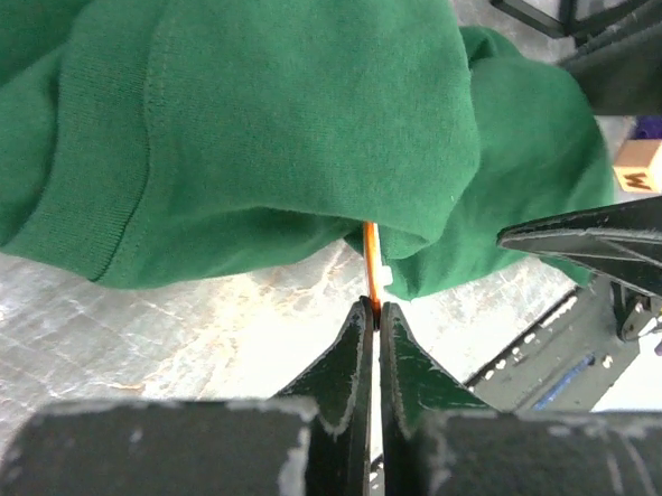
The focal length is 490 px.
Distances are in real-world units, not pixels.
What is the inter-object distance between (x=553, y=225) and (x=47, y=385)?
189 millimetres

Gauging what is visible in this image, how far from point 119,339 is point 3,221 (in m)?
0.070

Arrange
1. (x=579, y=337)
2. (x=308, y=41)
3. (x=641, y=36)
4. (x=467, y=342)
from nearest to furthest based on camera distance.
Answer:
1. (x=308, y=41)
2. (x=641, y=36)
3. (x=467, y=342)
4. (x=579, y=337)

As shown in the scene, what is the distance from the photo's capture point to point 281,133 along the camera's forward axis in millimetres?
122

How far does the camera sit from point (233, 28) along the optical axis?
12.1cm

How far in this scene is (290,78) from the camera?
12.1cm

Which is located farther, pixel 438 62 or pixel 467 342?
pixel 467 342

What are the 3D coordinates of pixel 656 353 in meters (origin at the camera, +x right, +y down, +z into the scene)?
(0.330, 0.107, 0.455)

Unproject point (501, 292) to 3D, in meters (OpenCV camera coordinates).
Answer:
(0.112, 0.029, 0.308)

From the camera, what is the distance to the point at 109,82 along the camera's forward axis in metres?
0.127

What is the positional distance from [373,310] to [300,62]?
67mm

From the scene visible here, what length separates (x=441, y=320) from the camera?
283 mm

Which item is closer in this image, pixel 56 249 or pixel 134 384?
pixel 56 249

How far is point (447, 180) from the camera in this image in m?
0.133

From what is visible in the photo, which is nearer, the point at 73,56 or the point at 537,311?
the point at 73,56

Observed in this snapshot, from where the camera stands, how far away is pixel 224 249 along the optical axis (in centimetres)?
16.0

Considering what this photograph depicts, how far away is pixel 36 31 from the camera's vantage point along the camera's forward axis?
0.157 meters

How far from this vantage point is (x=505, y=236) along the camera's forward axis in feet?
0.594

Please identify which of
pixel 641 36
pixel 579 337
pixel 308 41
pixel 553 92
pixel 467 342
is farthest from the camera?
pixel 579 337

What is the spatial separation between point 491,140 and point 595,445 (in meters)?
0.162

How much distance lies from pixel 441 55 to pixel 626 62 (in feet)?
0.319

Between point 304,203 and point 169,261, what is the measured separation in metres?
0.053

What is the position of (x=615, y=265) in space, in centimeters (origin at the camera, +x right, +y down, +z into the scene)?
(11.4, 0.7, 18.3)
